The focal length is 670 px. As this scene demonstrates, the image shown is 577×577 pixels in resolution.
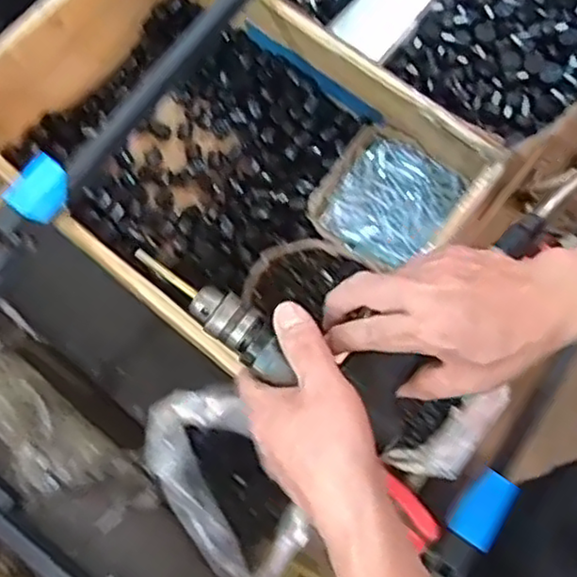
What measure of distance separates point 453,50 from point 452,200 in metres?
0.222

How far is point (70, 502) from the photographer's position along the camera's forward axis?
620 millimetres

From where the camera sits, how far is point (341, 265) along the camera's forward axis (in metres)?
0.758

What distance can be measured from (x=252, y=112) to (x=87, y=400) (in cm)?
42.9

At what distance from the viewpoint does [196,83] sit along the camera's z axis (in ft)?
2.918

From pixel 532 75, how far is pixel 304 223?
345mm

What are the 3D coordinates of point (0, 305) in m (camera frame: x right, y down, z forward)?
(-0.374, 0.018, 0.926)

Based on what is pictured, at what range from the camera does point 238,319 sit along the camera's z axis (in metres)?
0.481

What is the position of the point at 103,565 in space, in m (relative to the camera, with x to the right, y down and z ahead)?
(-0.153, 0.231, 0.605)

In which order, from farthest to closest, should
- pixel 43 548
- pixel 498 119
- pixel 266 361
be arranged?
pixel 498 119 → pixel 43 548 → pixel 266 361

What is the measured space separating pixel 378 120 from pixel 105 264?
0.356 meters

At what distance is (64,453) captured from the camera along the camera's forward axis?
25.06 inches

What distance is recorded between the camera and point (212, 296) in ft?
1.583

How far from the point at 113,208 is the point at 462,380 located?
1.782 feet

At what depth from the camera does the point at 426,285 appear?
0.446 meters

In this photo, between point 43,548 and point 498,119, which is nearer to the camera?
point 43,548

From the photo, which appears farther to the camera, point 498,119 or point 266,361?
point 498,119

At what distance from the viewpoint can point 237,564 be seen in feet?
2.083

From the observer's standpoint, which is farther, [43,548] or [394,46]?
[394,46]

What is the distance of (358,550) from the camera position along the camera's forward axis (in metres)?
0.396

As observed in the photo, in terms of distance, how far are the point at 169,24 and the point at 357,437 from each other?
0.683 meters

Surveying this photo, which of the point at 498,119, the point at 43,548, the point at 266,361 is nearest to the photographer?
the point at 266,361

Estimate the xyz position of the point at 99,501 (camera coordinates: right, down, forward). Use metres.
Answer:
(-0.163, 0.185, 0.628)
